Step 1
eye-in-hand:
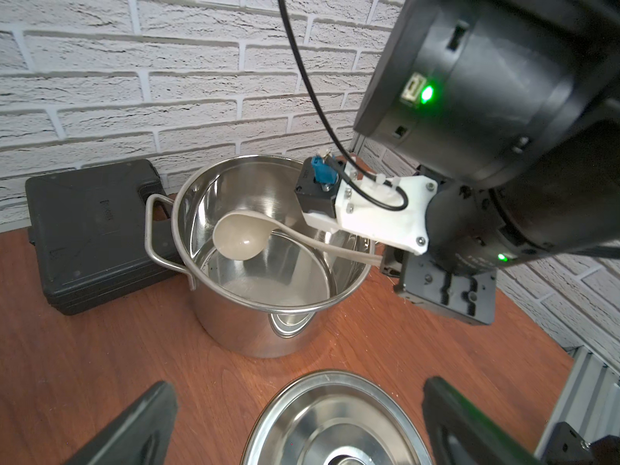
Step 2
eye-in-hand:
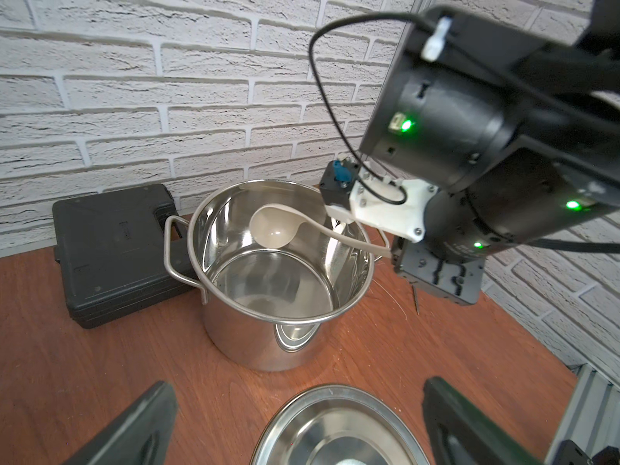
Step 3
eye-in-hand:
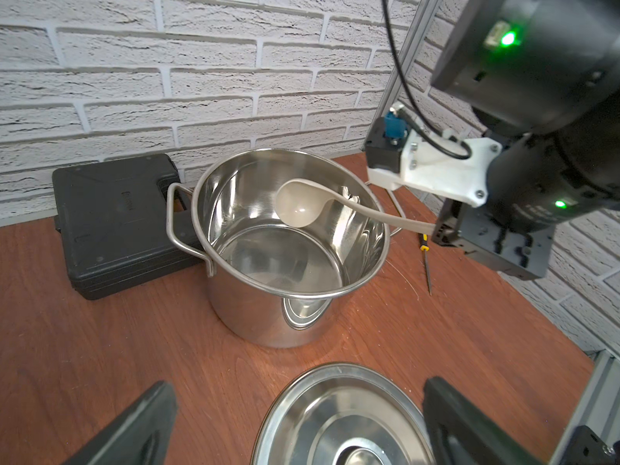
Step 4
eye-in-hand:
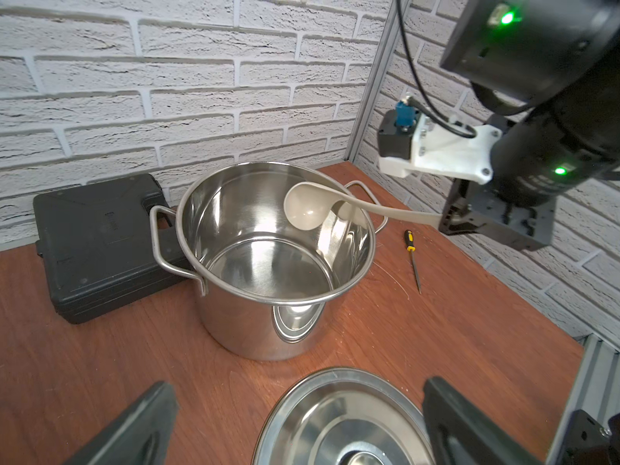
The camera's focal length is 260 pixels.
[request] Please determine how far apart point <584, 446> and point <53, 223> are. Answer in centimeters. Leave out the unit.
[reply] 86.7
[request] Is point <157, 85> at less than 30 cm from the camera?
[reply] no
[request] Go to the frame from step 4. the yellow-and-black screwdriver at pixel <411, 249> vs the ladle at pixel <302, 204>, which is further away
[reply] yellow-and-black screwdriver
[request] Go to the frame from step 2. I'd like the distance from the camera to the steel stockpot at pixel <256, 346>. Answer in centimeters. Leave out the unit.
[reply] 34.0
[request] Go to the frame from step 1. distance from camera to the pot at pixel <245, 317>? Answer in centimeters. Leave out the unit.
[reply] 28.9
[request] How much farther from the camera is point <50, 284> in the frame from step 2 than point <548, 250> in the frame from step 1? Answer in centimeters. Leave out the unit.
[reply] 27.3
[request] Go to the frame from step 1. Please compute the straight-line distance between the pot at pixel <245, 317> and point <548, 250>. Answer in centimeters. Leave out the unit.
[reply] 26.0
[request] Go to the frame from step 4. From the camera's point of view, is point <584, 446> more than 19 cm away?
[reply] yes
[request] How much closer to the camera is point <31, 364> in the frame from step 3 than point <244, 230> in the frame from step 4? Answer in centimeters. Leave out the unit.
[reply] 16.9
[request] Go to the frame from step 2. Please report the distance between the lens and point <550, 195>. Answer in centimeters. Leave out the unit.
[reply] 14.2
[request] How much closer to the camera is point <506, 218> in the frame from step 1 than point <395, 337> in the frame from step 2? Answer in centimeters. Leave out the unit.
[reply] 36.3
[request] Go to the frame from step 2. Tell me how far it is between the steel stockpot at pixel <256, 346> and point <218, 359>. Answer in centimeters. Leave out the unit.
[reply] 9.5
